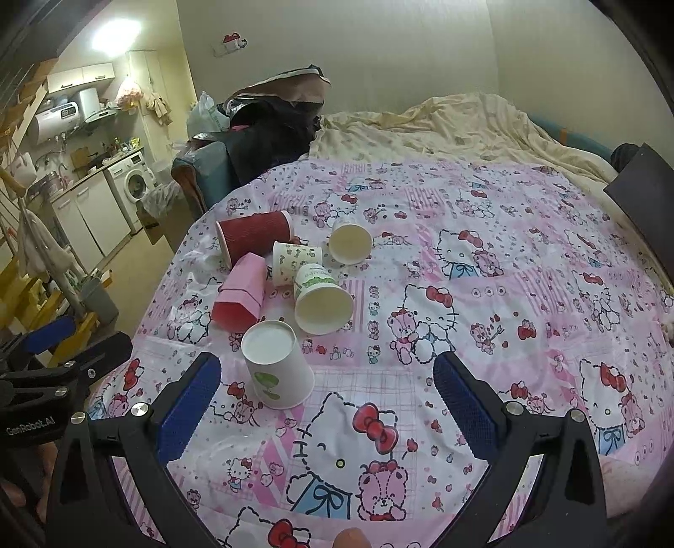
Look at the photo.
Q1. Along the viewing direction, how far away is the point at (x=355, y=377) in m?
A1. Roughly 0.28 metres

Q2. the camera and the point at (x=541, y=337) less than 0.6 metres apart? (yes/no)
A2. Yes

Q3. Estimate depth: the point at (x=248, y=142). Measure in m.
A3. Roughly 0.77 metres

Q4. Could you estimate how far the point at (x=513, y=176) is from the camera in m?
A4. Roughly 0.64 metres

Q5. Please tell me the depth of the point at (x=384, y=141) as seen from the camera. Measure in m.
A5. Roughly 1.06 metres

